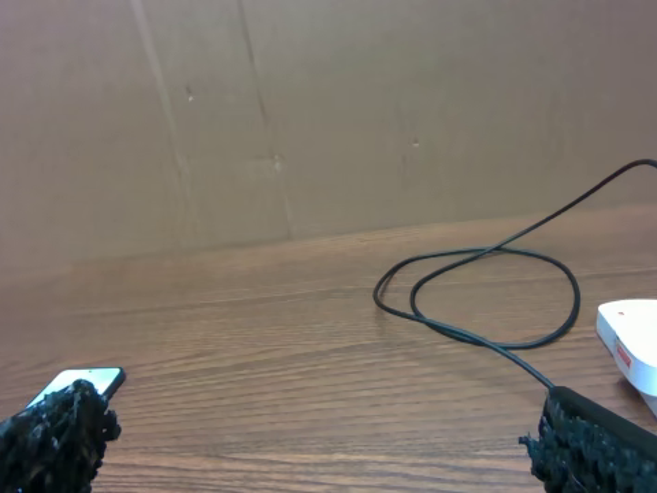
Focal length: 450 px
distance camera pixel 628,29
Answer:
18.9in
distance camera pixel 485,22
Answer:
19.7in
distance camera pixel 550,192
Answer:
22.3in
